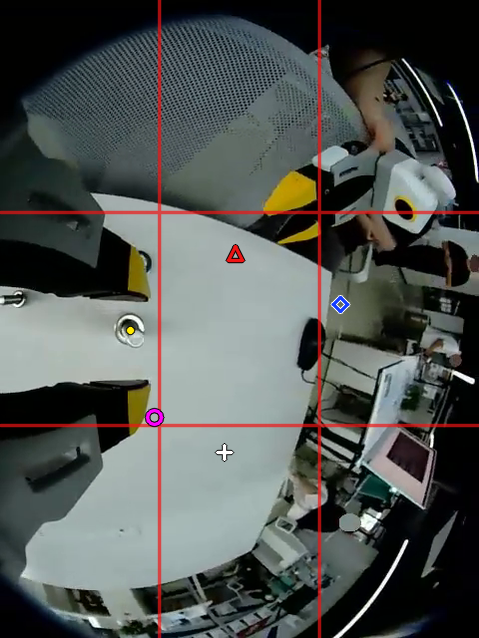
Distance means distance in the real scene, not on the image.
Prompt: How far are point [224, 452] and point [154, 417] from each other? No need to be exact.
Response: 0.17 m.

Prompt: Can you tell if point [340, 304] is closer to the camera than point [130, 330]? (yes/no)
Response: No.

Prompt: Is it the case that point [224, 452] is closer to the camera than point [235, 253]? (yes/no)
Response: No.

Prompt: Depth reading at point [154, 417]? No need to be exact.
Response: 0.27 m.

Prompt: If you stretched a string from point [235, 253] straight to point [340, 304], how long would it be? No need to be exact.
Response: 2.14 m.

